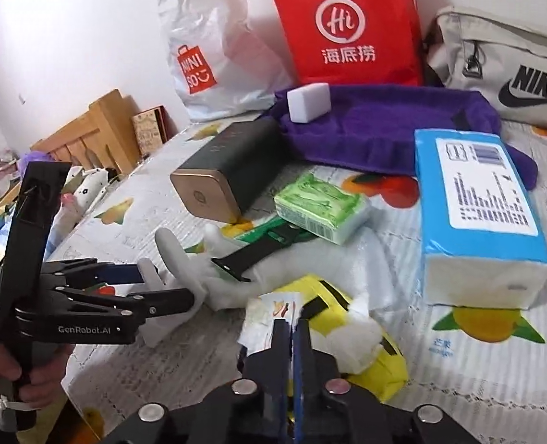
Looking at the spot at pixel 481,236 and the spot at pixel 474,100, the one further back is the spot at pixel 474,100.
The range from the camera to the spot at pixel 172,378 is 193 millimetres.
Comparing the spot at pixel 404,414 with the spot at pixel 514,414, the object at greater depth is the spot at pixel 514,414.
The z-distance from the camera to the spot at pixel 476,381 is 128 millimetres.
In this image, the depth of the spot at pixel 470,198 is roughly 166 millimetres.
